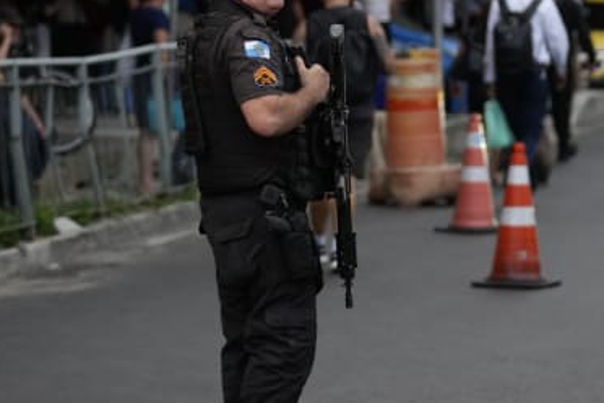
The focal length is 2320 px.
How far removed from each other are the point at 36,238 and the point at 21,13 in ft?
26.4

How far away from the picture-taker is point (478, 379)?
9638mm

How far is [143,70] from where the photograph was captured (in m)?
16.5

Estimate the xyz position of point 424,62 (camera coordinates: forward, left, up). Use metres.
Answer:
(17.90, -0.95, 1.07)

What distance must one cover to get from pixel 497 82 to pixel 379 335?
706 cm

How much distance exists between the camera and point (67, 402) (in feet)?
30.3

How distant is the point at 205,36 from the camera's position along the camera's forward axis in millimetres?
7185

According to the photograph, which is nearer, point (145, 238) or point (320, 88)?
point (320, 88)

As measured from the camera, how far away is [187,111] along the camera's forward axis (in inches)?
283

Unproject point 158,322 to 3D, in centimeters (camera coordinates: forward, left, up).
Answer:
(1159, 71, -60)

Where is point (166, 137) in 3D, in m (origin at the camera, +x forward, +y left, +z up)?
(16.86, 0.98, 0.47)

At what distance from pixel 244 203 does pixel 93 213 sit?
8.45m

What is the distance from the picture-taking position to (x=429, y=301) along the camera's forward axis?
1221 cm

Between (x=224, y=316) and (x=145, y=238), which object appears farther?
(x=145, y=238)

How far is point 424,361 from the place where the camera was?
10152 mm

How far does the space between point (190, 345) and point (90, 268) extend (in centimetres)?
332

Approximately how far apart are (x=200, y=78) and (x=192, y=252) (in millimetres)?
7657

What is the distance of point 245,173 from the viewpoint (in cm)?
713

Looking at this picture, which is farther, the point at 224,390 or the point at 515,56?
the point at 515,56

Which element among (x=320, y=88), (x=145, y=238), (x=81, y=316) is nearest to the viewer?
(x=320, y=88)

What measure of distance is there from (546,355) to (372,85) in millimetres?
3939

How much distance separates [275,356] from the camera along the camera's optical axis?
7147mm

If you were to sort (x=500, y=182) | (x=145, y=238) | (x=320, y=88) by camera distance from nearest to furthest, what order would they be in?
(x=320, y=88) → (x=145, y=238) → (x=500, y=182)
